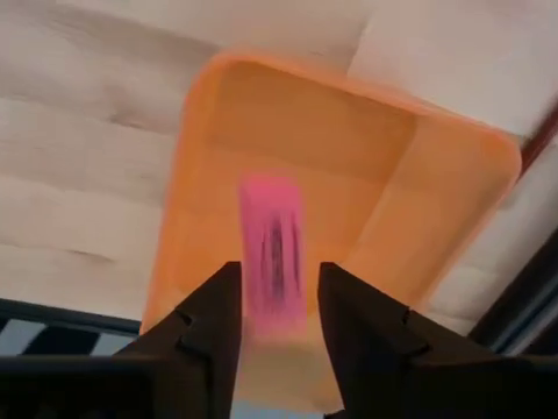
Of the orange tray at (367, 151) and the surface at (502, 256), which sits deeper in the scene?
It's the surface at (502, 256).
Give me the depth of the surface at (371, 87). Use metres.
It's roughly 0.181 metres from the lens.
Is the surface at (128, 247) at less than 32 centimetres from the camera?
Yes
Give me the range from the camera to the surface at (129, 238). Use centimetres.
Depth: 21.8 centimetres.
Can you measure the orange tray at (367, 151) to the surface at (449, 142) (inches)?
approx 1.6 inches
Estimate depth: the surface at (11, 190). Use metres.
About 0.197 metres from the camera.
